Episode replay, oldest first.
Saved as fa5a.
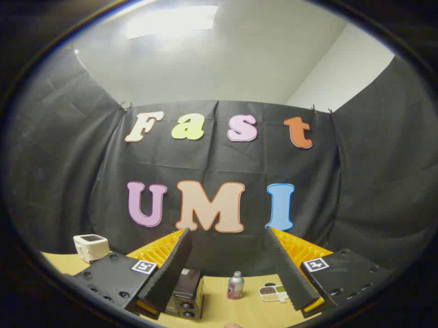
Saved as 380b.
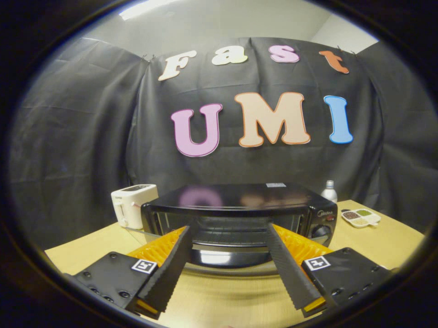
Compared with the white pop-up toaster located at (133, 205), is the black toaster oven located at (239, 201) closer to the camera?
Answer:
Yes.
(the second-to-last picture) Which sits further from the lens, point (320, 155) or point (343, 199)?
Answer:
In terms of distance to the camera, between point (343, 199) and point (320, 155) the larger belongs to point (320, 155).
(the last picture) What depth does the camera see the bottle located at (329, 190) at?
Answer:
In camera coordinates, the bottle located at (329, 190) has a depth of 39.1 centimeters.
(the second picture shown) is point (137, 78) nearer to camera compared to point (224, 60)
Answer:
No.
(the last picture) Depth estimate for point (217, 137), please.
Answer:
Point (217, 137) sits 71.8 centimeters from the camera.
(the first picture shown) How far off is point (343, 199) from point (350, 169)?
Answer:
Point (350, 169) and point (343, 199) are 21.7 centimeters apart.
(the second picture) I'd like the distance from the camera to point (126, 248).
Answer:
The distance between the lens and point (126, 248) is 32.4 centimeters.
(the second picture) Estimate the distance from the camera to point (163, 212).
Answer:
The photo places point (163, 212) at a depth of 22.2 centimeters.
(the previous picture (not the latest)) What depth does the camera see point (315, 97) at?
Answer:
From the lens, point (315, 97) is about 123.4 centimeters away.
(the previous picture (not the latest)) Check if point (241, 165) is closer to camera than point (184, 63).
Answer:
Yes.
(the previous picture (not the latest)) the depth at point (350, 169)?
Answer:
Relative to the camera, point (350, 169) sits at a depth of 63.0 centimeters.
